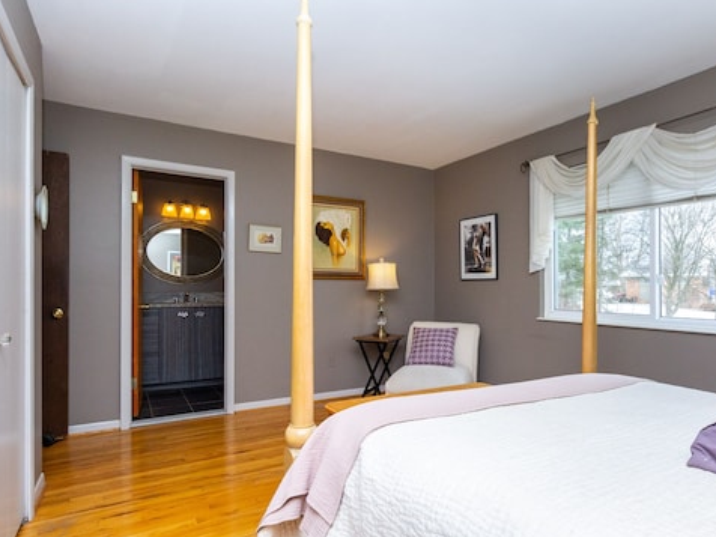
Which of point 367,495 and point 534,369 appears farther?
point 534,369

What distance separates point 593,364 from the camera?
210cm

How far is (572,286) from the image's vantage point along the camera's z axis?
11.8 feet

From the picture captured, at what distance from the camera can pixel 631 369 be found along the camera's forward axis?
300 centimetres

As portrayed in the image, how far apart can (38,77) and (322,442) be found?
2.55 metres

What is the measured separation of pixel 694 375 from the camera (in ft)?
8.64

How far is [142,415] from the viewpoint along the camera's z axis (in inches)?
161

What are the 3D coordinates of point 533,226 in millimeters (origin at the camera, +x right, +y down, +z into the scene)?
(1489, -353, 3799)

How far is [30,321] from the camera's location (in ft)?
7.76

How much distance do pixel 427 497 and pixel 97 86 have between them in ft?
11.3

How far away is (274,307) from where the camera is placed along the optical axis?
4.25 m

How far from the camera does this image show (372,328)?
4.69 m

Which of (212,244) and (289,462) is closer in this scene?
(289,462)

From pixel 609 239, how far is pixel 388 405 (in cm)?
264

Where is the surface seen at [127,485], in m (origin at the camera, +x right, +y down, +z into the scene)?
(-1.27, 1.20, 2.64)

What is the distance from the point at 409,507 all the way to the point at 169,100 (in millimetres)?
3344

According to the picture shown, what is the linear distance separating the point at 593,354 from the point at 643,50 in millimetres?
1737

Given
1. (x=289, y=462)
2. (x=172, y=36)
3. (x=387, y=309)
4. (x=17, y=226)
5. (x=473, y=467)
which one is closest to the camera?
(x=473, y=467)

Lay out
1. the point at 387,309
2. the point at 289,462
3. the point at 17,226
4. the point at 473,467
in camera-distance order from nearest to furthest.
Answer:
the point at 473,467, the point at 289,462, the point at 17,226, the point at 387,309

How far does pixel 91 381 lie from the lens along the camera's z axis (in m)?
3.62

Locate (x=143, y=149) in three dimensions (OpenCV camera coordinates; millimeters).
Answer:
(-1663, -924, 3853)

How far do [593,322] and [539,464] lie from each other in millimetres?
1382

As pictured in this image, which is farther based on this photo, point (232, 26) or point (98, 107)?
point (98, 107)
